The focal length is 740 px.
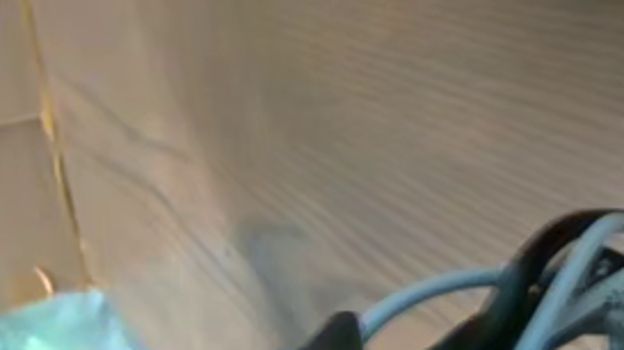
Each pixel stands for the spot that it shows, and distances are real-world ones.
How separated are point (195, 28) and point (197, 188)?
0.379ft

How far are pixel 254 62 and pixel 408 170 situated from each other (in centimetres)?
12.6

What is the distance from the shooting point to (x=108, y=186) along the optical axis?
0.73 metres

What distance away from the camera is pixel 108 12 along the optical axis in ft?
1.89

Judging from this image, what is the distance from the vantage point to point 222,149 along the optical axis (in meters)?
0.44

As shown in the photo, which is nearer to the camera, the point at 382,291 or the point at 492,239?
the point at 492,239

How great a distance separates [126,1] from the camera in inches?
20.87

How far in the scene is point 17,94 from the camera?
846 millimetres

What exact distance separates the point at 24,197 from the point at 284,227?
567mm

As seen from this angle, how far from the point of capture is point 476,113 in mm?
234

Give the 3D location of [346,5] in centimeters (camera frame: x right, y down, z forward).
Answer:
(1.4, -6.5, 28.6)

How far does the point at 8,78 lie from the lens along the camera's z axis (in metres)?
0.84

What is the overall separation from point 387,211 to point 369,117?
0.04 m

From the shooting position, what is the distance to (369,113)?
0.959 ft

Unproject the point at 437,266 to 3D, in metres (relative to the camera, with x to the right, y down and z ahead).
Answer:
(0.048, 0.034, 0.278)

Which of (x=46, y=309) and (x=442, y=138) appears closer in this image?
(x=442, y=138)

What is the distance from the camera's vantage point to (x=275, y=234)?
1.341 feet

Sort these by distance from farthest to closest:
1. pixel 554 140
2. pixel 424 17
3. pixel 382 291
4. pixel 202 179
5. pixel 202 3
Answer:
pixel 202 179, pixel 202 3, pixel 382 291, pixel 424 17, pixel 554 140

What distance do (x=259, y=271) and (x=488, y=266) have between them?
0.704ft

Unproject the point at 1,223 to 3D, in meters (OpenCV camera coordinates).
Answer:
(-0.323, 0.048, 0.882)

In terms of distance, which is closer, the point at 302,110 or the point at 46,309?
the point at 302,110

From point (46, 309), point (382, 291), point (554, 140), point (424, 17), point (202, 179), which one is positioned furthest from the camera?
point (46, 309)

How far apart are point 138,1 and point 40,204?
451mm
